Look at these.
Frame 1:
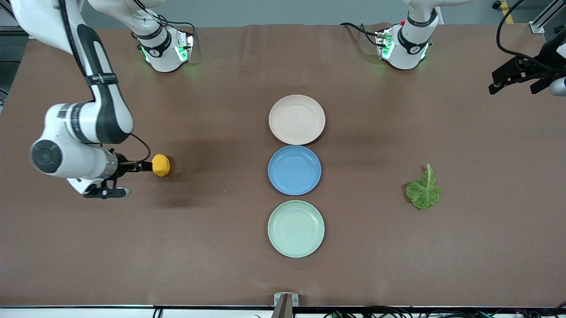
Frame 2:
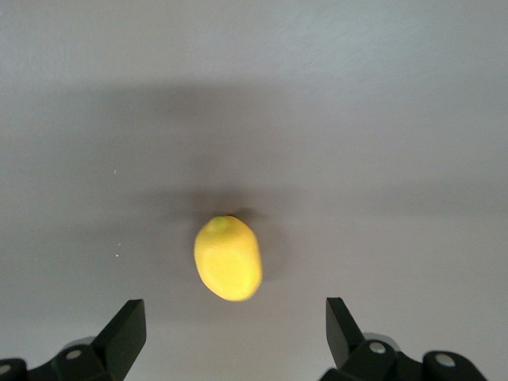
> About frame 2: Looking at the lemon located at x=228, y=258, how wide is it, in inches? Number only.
2.5
